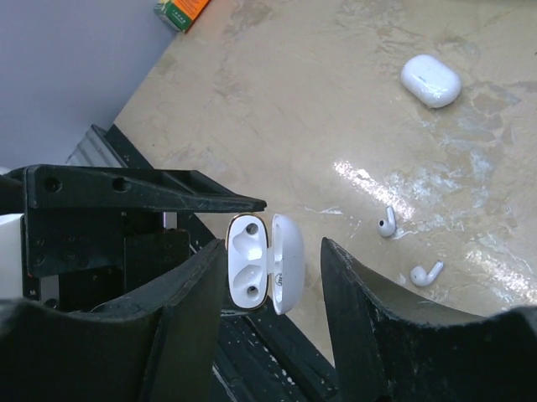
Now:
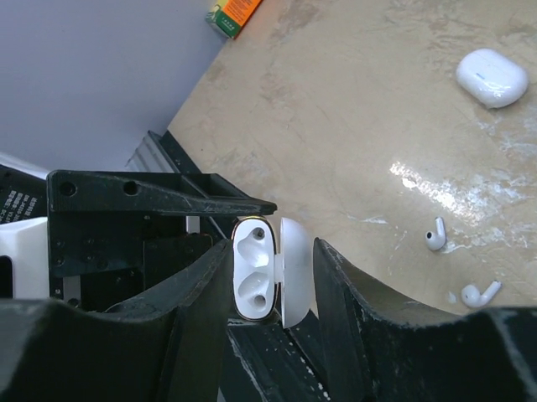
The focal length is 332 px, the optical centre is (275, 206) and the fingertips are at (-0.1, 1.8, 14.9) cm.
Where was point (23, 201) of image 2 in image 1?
out of view
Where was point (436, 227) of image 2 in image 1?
[387, 215]
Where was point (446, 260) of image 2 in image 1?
[397, 245]
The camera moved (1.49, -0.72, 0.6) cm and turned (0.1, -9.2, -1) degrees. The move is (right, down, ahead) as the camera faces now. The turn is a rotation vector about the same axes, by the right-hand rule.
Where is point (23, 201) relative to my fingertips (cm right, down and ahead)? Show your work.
Match in image 1: out of view, so can't triangulate
Depth by eye ≈ 22.9 cm
Right of the camera ≈ -17.6 cm
Down from the camera ≈ -0.3 cm
From the fingertips = (right, down, depth) - fingertips = (-17.6, -0.3, 22.9) - (-0.1, 1.8, 14.9) = (-17.5, -2.1, 8.0) cm
Between the fingers? no
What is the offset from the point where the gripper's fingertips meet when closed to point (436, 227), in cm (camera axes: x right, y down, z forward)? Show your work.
Match in image 1: (387, 215)
Lens distortion: small, but there's too little parallax to triangulate reliably
Depth by eye ≈ 30.4 cm
Right of the camera ≈ 15.0 cm
Down from the camera ≈ 2.0 cm
From the fingertips = (right, down, depth) - fingertips = (15.0, 2.0, 30.4) - (-0.1, 1.8, 14.9) = (15.1, 0.2, 15.5) cm
Between the fingers? no
